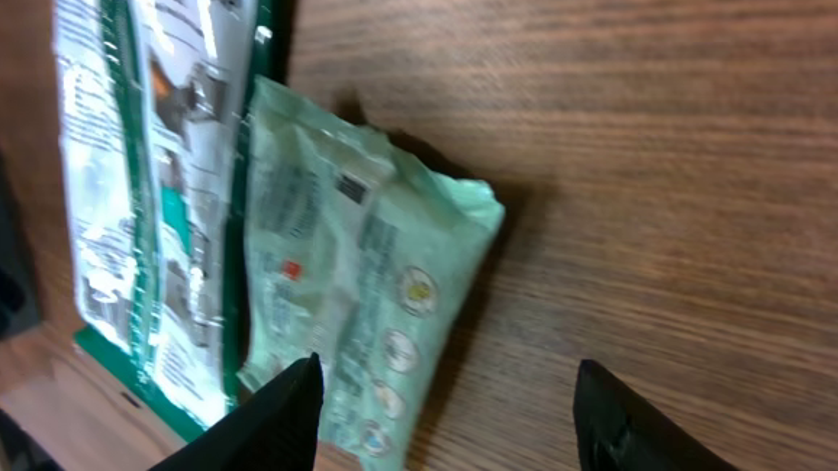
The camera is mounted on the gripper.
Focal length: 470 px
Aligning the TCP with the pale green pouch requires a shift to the left.
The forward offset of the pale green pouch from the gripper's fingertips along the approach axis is four centimetres.
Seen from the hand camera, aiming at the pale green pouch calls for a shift up.
